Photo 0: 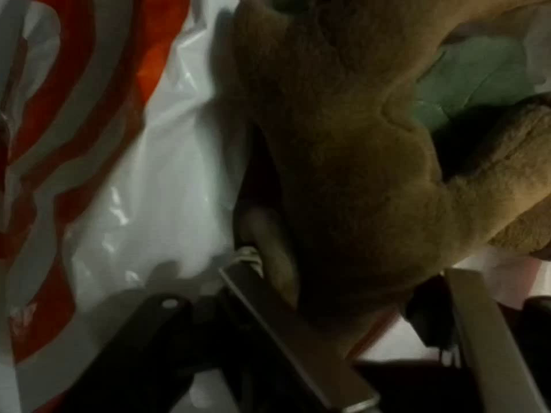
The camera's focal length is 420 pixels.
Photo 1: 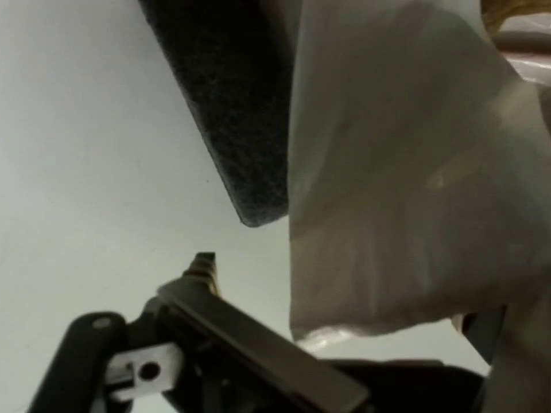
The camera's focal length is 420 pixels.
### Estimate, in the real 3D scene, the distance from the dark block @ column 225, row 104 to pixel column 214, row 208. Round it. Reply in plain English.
Around 0.06 m.

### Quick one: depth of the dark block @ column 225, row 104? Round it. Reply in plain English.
Around 0.19 m.

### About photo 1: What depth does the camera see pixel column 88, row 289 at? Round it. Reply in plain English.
I'd say 0.23 m.

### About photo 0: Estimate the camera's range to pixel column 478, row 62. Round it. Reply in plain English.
That's 0.16 m.

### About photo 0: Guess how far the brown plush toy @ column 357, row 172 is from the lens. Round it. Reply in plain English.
Its depth is about 0.13 m.

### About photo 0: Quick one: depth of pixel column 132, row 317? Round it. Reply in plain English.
Close to 0.11 m.

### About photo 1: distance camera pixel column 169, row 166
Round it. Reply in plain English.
About 0.22 m from the camera.

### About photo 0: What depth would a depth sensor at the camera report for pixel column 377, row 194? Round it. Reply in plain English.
It's about 0.13 m away.

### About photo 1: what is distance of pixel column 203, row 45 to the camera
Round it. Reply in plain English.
Maybe 0.19 m.

